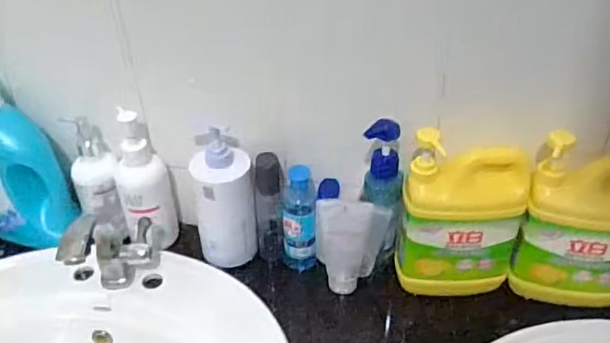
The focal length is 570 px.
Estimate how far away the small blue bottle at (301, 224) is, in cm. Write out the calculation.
Edges: (298, 165), (299, 271)
Actual size ≈ 14.7 cm
Size in pixels = √((299 - 298)² + (271 - 165)²) = 106 px
Depth = focal length · actual size / size in pixels = 570 · 14.7 / 106 = 79.0 cm
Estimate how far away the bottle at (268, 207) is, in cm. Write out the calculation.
Edges: (268, 151), (268, 261)
Actual size ≈ 15.4 cm
Size in pixels = 261 - 151 = 110 px
Depth = focal length · actual size / size in pixels = 570 · 15.4 / 110 = 79.8 cm
